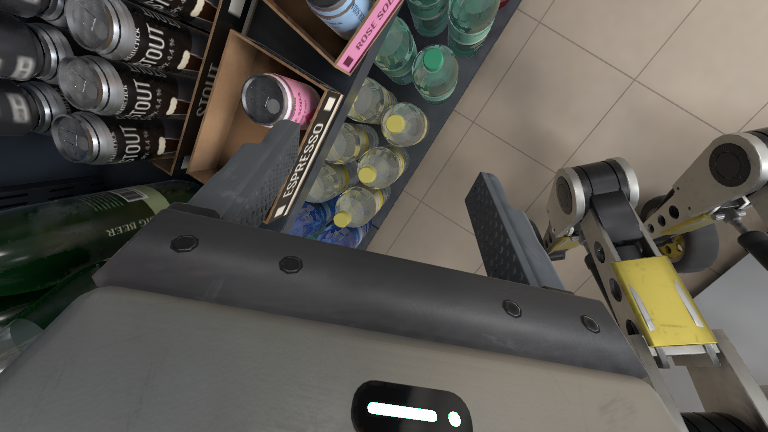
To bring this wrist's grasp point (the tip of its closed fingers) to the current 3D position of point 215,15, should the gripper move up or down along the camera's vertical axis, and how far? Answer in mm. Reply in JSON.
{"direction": "up", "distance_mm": 187}

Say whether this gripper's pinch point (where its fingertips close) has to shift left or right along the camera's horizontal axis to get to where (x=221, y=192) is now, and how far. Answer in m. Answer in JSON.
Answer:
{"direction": "left", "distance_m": 0.052}

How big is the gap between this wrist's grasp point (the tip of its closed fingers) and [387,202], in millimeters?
719

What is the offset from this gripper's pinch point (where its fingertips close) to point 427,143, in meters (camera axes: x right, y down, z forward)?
(0.118, -0.174, 0.648)

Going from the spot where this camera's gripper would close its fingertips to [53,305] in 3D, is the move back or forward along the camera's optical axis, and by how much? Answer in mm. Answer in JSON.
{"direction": "forward", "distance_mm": 66}

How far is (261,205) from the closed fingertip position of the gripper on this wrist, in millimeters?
70

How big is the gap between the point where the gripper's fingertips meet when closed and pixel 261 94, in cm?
19.7

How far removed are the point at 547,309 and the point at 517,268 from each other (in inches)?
1.35

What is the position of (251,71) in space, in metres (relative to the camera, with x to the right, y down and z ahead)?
(-0.167, -0.182, 0.362)

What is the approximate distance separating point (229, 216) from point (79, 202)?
0.330 meters

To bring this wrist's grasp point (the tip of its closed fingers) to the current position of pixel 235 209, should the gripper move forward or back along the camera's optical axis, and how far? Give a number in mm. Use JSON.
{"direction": "back", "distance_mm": 65}

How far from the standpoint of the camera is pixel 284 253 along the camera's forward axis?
0.061 meters

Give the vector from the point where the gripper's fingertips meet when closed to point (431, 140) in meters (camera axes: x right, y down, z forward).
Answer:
(0.128, -0.182, 0.644)

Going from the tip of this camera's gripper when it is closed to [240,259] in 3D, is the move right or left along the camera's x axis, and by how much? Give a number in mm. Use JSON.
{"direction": "left", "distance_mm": 31}

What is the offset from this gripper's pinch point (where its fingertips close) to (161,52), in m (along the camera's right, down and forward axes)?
(-0.223, -0.135, 0.135)

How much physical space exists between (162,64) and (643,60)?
1.060 m

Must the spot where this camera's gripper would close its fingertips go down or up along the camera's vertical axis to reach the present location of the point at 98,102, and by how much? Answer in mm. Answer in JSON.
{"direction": "up", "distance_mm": 78}

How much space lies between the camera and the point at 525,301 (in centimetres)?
6.9

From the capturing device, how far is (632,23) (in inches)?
29.40

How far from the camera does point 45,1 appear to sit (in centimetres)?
24.1
